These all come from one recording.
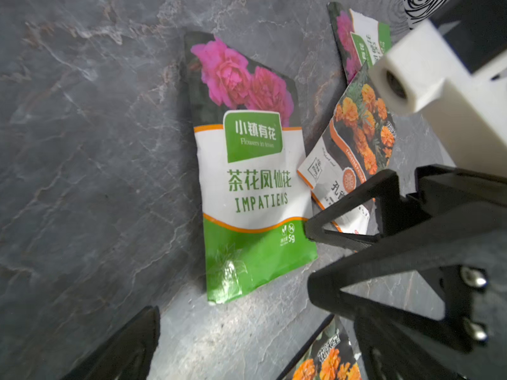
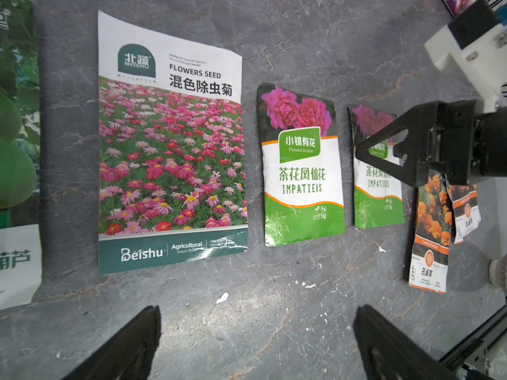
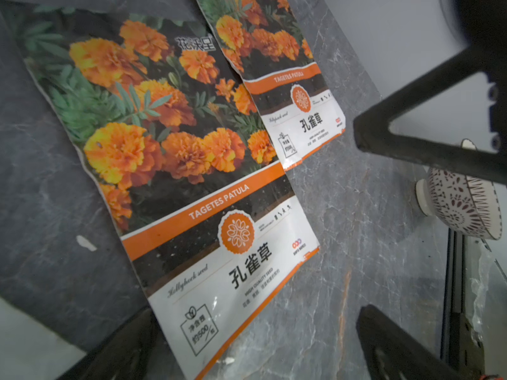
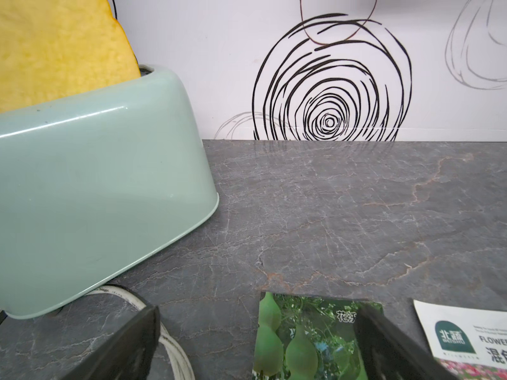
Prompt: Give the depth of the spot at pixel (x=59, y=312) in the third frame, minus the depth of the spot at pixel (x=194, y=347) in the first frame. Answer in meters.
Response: -0.032 m

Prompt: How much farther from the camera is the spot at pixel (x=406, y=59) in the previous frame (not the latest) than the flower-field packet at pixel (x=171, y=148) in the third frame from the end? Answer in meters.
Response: 0.128 m

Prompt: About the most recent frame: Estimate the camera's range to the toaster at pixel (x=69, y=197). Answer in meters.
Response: roughly 0.167 m

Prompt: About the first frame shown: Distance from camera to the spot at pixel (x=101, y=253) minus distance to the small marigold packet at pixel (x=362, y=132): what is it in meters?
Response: roughly -0.135 m

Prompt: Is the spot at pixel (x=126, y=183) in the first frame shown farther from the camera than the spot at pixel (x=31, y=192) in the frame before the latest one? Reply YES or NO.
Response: YES

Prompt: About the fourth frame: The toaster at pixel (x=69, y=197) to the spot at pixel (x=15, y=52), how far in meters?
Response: roughly 0.098 m

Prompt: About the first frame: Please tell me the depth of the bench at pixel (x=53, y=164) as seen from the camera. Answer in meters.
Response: roughly 0.094 m

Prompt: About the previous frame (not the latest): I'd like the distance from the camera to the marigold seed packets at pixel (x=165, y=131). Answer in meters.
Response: roughly 0.119 m

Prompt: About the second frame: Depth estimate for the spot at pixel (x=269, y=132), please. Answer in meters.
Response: roughly 0.205 m

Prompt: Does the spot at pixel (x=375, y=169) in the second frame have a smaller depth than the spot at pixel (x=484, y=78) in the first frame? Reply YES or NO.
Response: NO

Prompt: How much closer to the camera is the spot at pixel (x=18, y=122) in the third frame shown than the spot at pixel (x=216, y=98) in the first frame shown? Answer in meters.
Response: 0.038 m

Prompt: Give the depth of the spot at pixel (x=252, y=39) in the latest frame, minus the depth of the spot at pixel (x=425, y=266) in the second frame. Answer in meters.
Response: 0.072 m

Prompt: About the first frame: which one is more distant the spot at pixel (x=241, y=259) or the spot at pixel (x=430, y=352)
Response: the spot at pixel (x=241, y=259)

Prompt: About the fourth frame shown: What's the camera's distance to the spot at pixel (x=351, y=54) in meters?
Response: roughly 0.385 m

